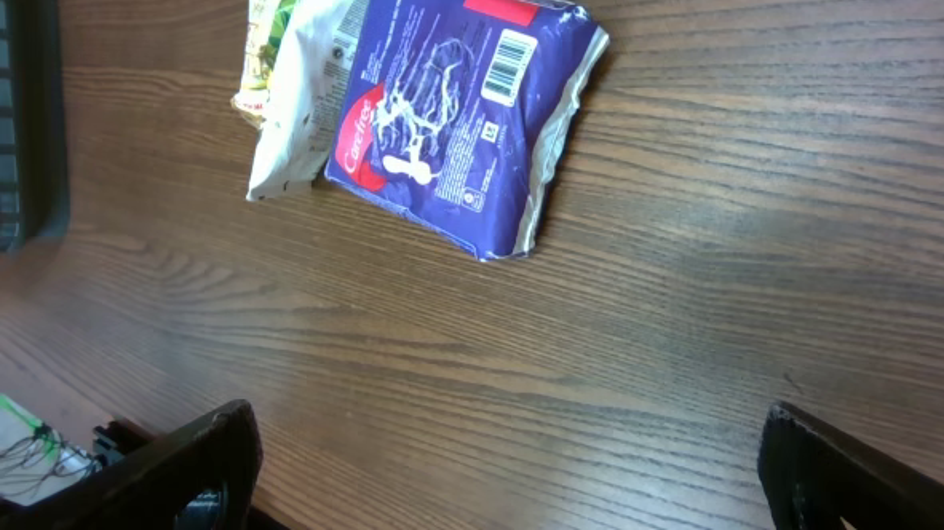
What is the Euclidean distance from the gripper fingertips to the white barcode near 505,69, in cm? No need to be exact.
Answer:
19
